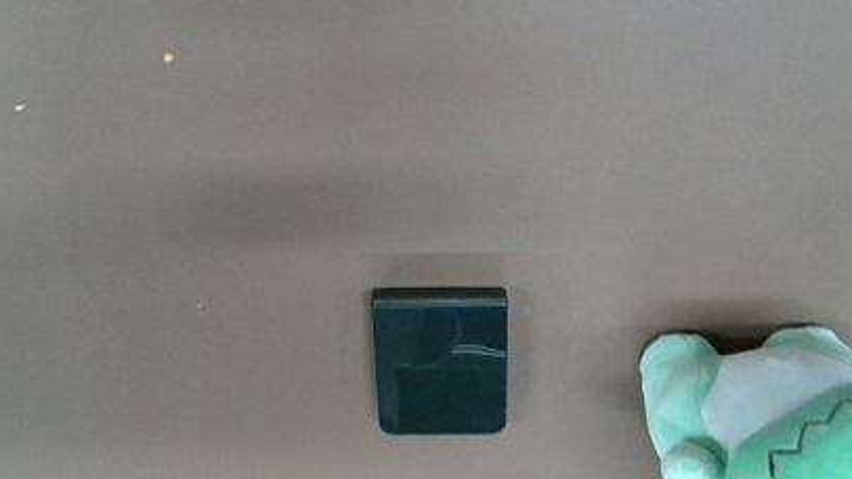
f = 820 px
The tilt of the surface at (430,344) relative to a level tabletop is 1°.
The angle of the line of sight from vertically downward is 22°.
